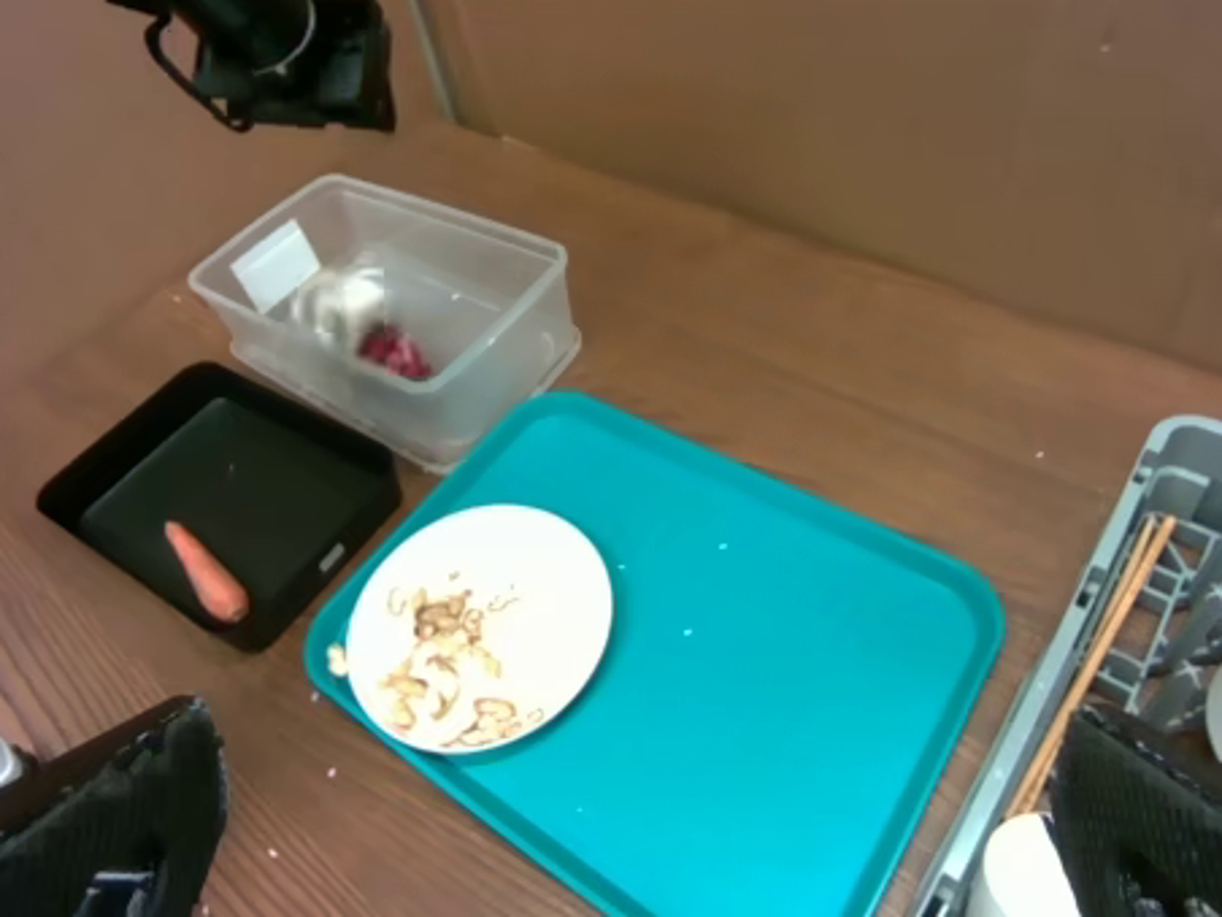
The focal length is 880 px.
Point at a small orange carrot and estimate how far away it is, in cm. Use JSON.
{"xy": [201, 566], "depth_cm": 64.9}
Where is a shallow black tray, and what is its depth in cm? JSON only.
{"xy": [296, 488], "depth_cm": 73.5}
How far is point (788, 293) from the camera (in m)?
0.81
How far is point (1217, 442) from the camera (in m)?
0.52
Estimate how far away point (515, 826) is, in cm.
53.0
